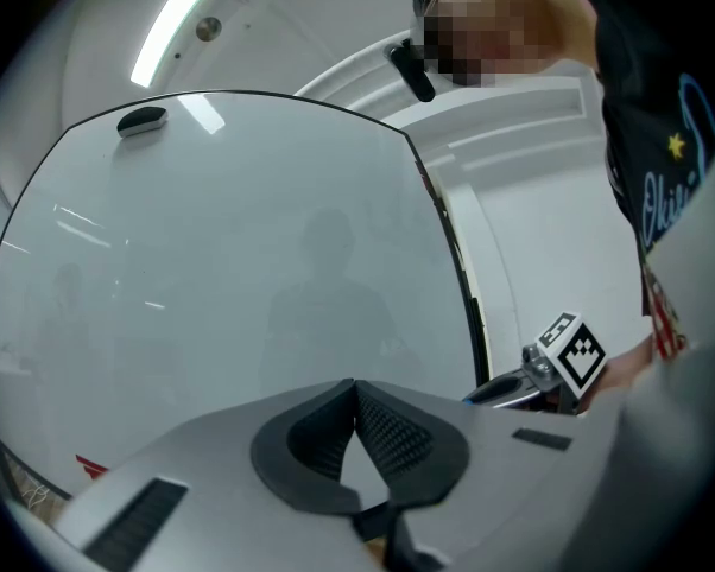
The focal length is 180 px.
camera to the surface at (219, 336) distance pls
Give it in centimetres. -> 16.8 cm
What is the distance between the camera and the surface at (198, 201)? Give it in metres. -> 0.193 m
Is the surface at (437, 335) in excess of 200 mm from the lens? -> Yes
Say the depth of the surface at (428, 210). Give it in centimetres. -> 39.3 cm
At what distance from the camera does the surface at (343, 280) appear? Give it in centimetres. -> 25.3 cm
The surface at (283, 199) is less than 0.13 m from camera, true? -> No
